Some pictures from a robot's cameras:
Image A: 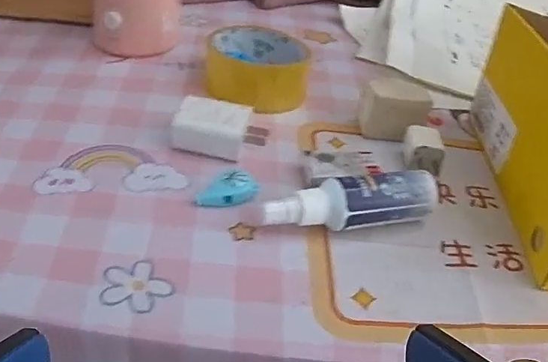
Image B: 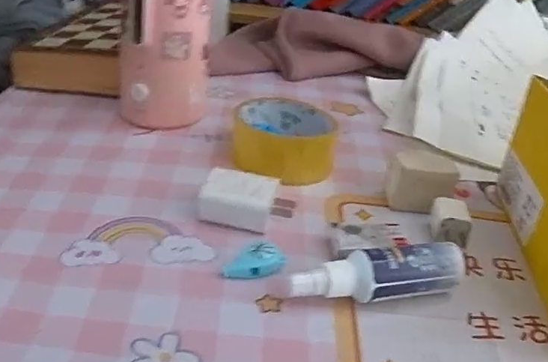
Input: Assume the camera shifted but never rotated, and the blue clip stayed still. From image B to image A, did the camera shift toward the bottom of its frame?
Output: yes
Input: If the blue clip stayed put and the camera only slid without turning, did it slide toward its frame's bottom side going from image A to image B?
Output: no
